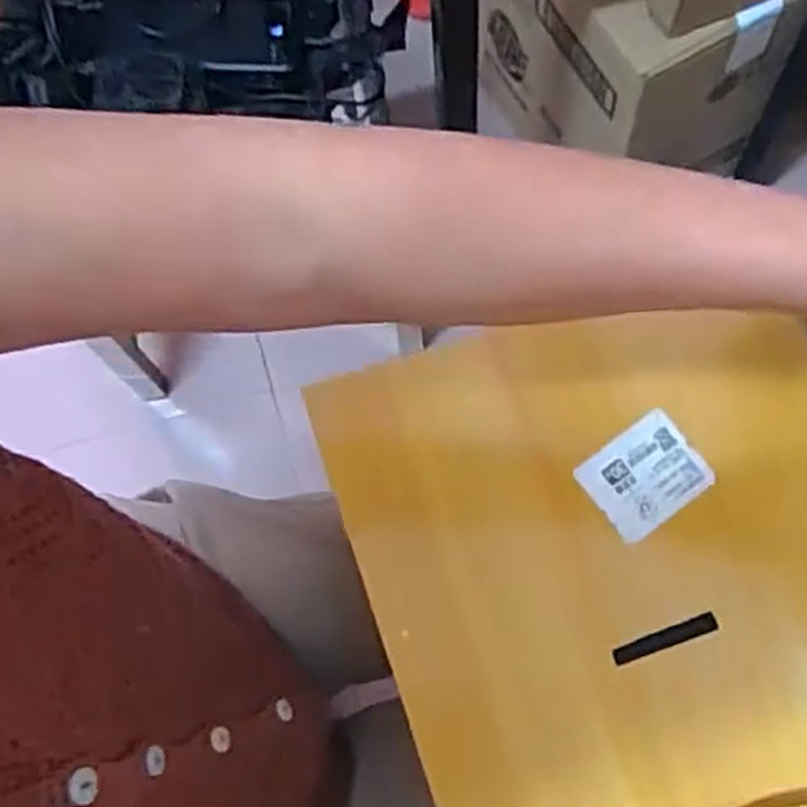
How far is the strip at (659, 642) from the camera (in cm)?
45.6
